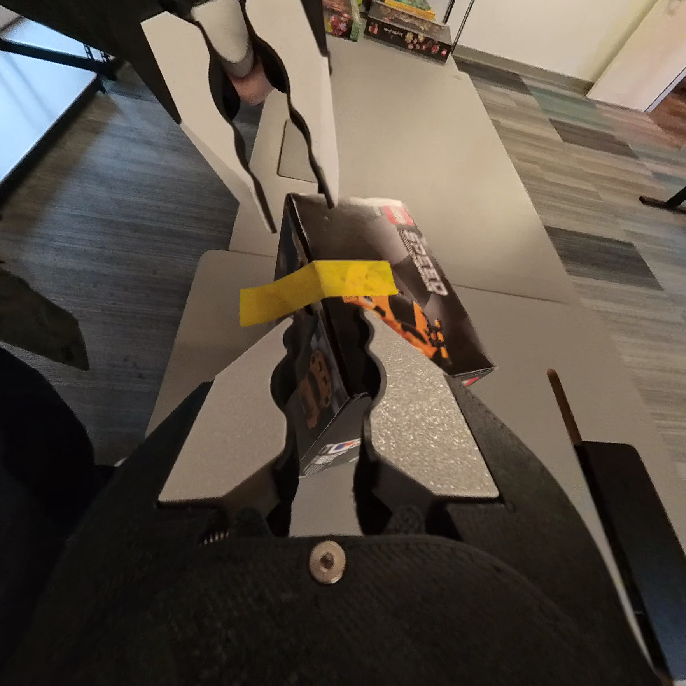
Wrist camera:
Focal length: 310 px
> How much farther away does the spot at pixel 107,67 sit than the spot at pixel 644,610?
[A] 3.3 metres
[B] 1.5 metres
[B]
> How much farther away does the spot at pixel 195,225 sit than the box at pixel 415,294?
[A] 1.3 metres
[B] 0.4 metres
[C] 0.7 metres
[A]
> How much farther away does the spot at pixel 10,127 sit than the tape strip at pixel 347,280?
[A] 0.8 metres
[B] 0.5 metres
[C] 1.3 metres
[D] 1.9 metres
[C]
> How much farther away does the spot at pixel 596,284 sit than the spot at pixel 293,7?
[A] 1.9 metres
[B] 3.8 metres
[A]
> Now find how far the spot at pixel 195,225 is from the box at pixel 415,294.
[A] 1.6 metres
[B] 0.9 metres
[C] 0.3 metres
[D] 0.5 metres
[A]
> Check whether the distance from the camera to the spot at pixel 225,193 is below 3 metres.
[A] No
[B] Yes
[B]
